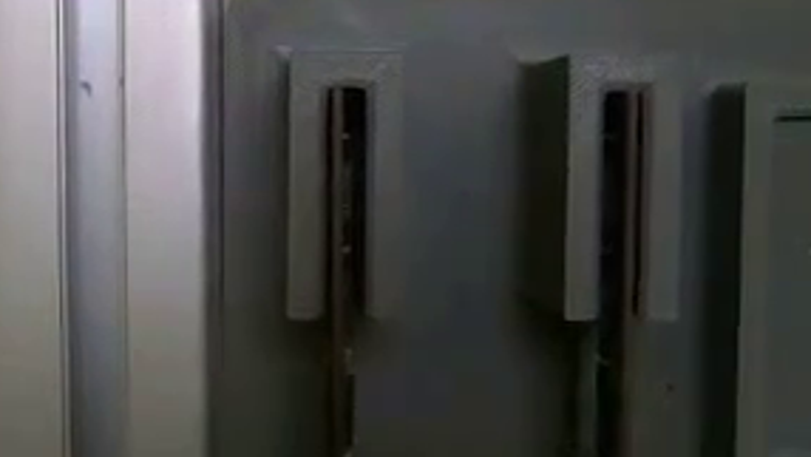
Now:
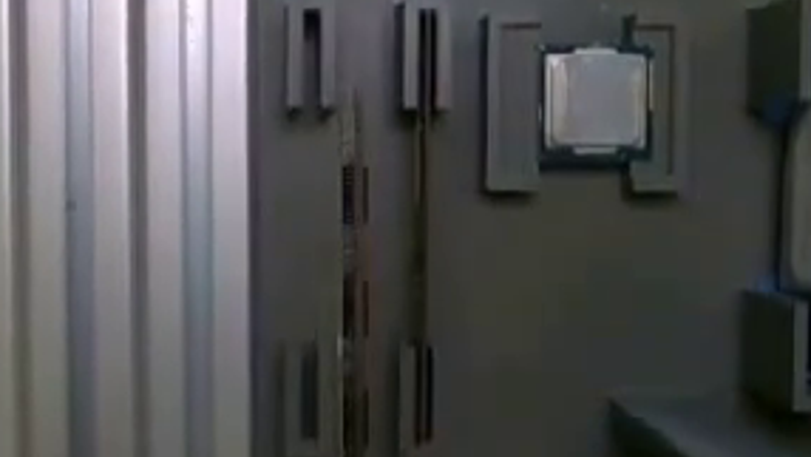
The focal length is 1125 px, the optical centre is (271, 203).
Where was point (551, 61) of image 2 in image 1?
out of view
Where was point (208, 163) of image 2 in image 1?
[122, 396]
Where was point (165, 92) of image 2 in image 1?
[29, 247]
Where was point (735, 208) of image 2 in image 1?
out of view
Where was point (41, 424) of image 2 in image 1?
out of view
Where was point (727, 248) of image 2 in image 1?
out of view
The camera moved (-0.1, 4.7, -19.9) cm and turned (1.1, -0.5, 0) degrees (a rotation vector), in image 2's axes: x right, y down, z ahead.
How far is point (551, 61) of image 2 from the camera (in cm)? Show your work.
In image 1: out of view, so can't triangulate
Depth ≈ 35.3 cm
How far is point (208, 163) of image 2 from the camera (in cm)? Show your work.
In image 1: (122, 396)
Lens distortion: small
Corrected for the turn = (122, 396) rotated by (-1.1, 0.5, 0) degrees = (131, 418)
Shift in y = 418 - 163 = 255 px
Pixels from centre = 418 - 203 = 215 px
Depth = (focal length * move down - pixels from centre * move ahead) / shift = (1125 * 4.7 - 215 * (-19.9)) / 255 = (5287.5 - (-4278.5)) / 255 = 9566 / 255 = 37.5 cm
